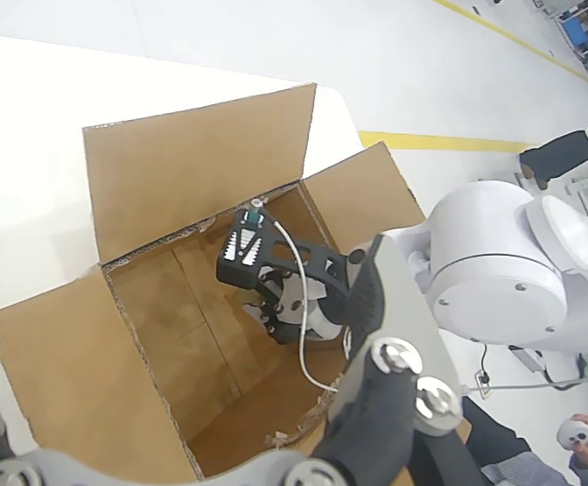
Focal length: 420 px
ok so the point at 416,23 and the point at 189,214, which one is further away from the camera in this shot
I think the point at 416,23.
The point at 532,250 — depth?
About 11.9 in.
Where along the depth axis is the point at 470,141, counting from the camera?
140.6 in or so.
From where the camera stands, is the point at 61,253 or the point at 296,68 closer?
The point at 61,253 is closer to the camera.
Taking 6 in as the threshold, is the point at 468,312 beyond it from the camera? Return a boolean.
True
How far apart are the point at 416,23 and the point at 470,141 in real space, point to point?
approx 42.5 in
